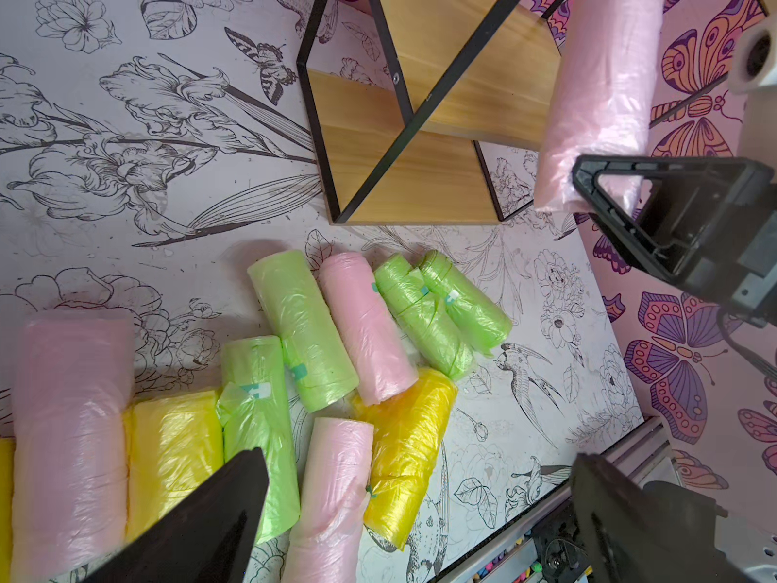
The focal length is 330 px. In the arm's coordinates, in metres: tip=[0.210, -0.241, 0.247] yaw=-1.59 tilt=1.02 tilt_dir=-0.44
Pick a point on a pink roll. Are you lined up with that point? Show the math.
Pink roll: at (363, 320)
Where the gripper would land if it went straight down: (278, 453)
Offset right in the picture ≈ 0.059 m
Offset up in the picture ≈ 0.106 m
Picture right, in the arm's axes = (cos(yaw), sin(yaw)) = (cos(-1.59), sin(-1.59)) = (-0.019, -1.000)
Picture up, in the arm's axes = (-sin(yaw), cos(yaw)) = (1.000, -0.019)
Move = offset right * picture right + offset up * picture up = 0.059 * (-0.019, -1.000) + 0.106 * (1.000, -0.019) = (0.105, -0.061) m
New position = tip + move = (0.210, -0.241) + (0.105, -0.061) = (0.315, -0.302) m
Length of the move = sqrt(0.105^2 + (-0.061)^2) = 0.121 m
Lined up (within 0.02 m)? 0.121 >= 0.02, so no
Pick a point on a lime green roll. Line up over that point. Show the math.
Lime green roll: at (253, 414)
Where the gripper would land if it went straight down: (278, 453)
Offset right in the picture ≈ -0.022 m
Offset up in the picture ≈ 0.025 m
Picture right, in the arm's axes = (cos(yaw), sin(yaw)) = (cos(-1.59), sin(-1.59)) = (-0.019, -1.000)
Picture up, in the arm's axes = (-sin(yaw), cos(yaw)) = (1.000, -0.019)
Move = offset right * picture right + offset up * picture up = -0.022 * (-0.019, -1.000) + 0.025 * (1.000, -0.019) = (0.025, 0.022) m
New position = tip + move = (0.210, -0.241) + (0.025, 0.022) = (0.235, -0.219) m
Length of the move = sqrt(0.025^2 + 0.022^2) = 0.033 m
Lined up before the move (within 0.02 m)? 0.033 >= 0.02, so no
